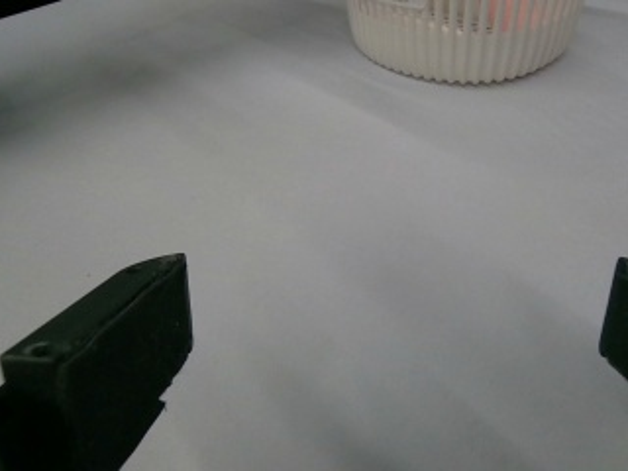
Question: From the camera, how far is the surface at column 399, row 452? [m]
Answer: ~0.123 m

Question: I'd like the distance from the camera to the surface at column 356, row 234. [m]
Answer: ~0.183 m

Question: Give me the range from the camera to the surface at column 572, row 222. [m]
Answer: ~0.165 m

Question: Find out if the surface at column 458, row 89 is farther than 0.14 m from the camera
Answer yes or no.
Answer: Yes

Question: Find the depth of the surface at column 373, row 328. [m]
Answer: ~0.152 m

